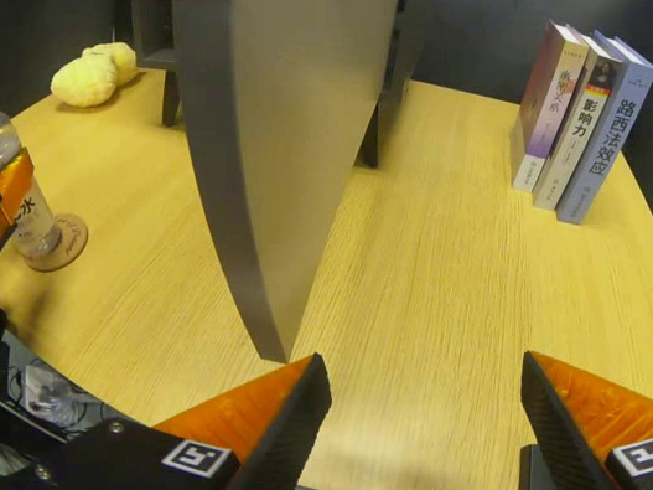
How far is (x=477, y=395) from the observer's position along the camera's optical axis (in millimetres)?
286

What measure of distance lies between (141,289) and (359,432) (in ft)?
0.768

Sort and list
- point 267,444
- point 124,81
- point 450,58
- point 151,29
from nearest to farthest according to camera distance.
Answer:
point 267,444 → point 151,29 → point 124,81 → point 450,58

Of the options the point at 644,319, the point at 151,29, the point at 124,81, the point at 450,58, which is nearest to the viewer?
the point at 644,319

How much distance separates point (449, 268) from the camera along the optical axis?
1.254 ft

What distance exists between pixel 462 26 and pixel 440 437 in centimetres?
89.7

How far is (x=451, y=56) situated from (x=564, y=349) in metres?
0.777

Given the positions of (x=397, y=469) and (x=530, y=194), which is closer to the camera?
(x=397, y=469)

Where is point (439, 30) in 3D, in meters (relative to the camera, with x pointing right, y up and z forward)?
(0.237, 0.554, 0.752)

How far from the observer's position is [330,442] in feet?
0.873

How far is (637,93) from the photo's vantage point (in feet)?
0.891

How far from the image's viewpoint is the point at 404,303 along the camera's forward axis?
1.159 feet

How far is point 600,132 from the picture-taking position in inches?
12.81

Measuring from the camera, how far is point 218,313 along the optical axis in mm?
338

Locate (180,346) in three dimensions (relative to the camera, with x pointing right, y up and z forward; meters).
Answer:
(-0.128, -0.100, 0.312)

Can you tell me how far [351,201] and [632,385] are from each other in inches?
14.70

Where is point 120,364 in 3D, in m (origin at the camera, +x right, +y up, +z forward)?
(-0.183, -0.121, 0.294)

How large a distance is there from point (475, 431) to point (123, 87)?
2.413 feet

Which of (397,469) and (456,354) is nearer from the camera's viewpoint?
(397,469)

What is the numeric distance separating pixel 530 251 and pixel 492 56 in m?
0.637

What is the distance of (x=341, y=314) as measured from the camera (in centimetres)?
34.5

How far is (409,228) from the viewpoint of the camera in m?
0.419

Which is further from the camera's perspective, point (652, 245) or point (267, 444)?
point (652, 245)
